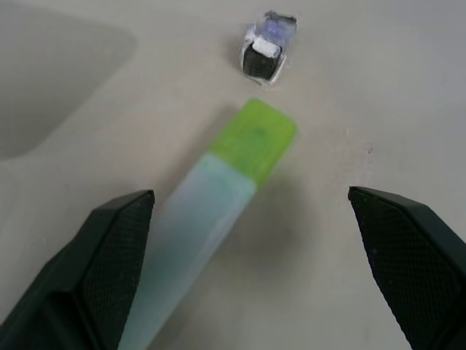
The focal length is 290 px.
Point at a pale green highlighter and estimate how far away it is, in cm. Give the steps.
Pixel: (201, 211)
Opposite edges: (163, 205), (219, 244)
Size in pixels = √((219 − 163)² + (244 − 205)²) = 68 px
Physical size ≈ 2.7 cm
Depth = focal length × physical size / size in pixels = 290 × 2.7 / 68 = 11.5 cm
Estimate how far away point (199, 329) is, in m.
0.102
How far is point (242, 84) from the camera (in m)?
0.159
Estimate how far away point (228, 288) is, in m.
0.110
